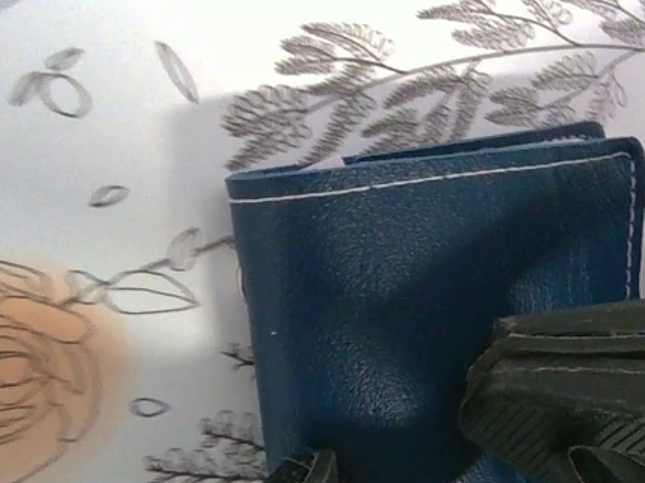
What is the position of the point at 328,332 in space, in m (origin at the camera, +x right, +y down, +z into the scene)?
(0.001, 0.013, 0.092)

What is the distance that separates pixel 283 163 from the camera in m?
0.10

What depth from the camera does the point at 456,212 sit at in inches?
3.76

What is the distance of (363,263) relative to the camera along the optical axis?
0.09 m

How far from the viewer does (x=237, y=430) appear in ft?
0.34

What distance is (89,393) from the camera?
0.09 metres

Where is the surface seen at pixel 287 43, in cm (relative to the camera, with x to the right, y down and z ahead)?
(-0.5, -3.0, 10.0)

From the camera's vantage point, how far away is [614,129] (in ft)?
0.43

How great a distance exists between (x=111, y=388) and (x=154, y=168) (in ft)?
0.10

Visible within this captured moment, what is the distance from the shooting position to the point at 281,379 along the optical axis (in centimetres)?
9.3

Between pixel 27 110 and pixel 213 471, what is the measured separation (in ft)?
0.18

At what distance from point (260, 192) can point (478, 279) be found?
3.6cm

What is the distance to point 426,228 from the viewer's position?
9.4 centimetres

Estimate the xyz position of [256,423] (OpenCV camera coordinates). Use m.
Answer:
(-0.010, 0.028, 0.104)

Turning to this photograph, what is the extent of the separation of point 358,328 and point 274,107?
35mm

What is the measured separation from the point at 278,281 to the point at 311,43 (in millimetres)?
38

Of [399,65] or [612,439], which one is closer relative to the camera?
[612,439]

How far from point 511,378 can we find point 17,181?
2.74 inches

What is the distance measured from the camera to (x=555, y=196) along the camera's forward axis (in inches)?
4.03
